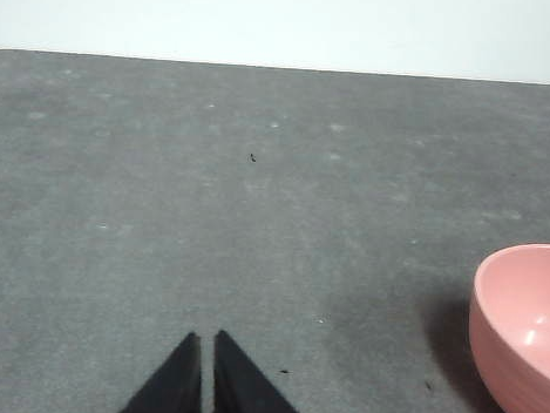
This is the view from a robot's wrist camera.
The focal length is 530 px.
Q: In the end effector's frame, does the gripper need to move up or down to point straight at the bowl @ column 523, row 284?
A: down
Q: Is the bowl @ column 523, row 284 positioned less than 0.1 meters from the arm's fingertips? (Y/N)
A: N
